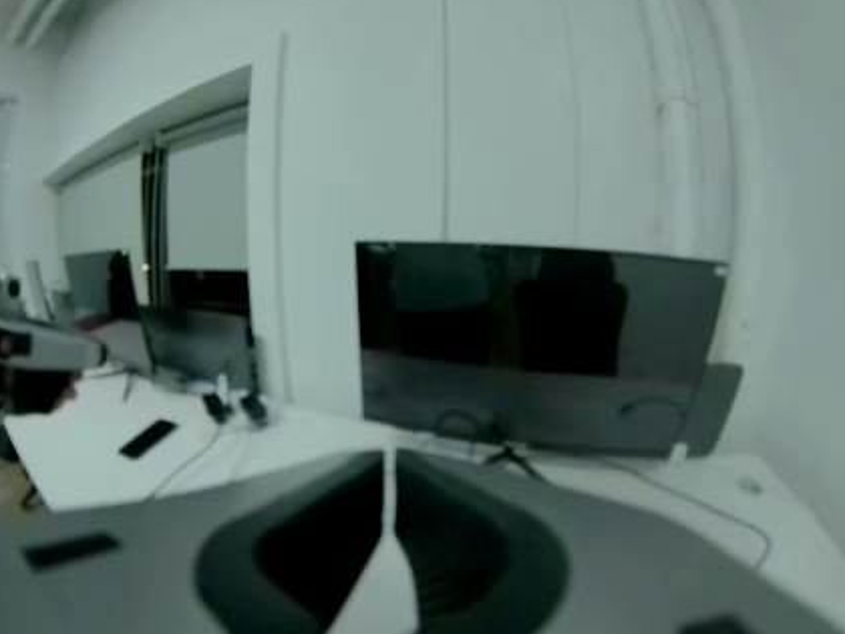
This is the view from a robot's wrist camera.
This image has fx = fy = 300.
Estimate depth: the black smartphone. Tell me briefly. 62.9 centimetres, roughly.
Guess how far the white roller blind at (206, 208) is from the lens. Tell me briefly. 111.6 centimetres from the camera.
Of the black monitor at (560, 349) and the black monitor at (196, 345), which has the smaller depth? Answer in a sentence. The black monitor at (560, 349) is in front.
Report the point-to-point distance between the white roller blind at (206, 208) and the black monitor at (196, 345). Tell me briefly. Roughly 59.3 centimetres.
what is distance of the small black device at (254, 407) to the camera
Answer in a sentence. It's roughly 69.5 centimetres from the lens.
